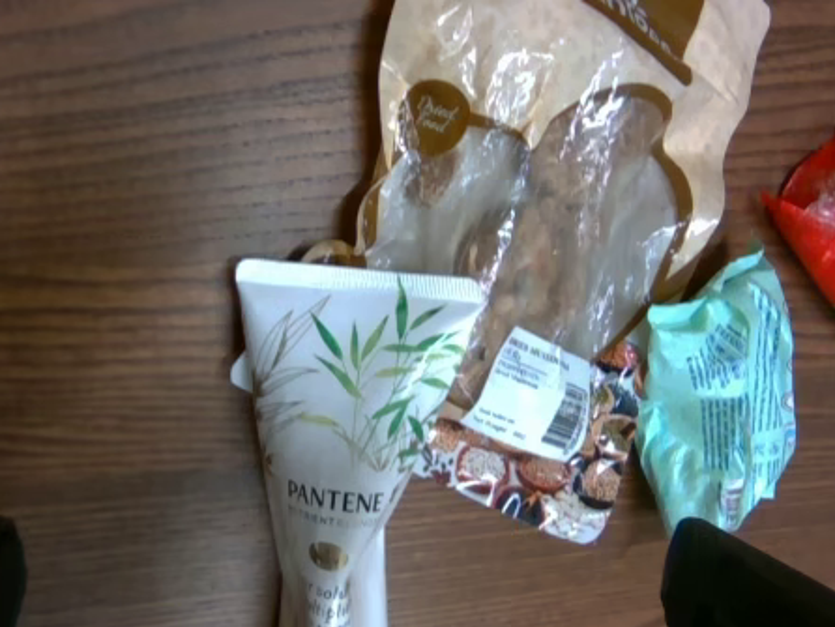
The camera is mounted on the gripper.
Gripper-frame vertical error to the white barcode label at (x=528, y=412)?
down 4.8 cm

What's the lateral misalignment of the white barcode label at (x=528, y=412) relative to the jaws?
right 7.0 cm

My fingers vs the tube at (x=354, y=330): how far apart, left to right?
right 0.7 cm

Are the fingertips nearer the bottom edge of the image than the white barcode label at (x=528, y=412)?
yes

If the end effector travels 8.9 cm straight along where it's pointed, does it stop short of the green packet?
yes

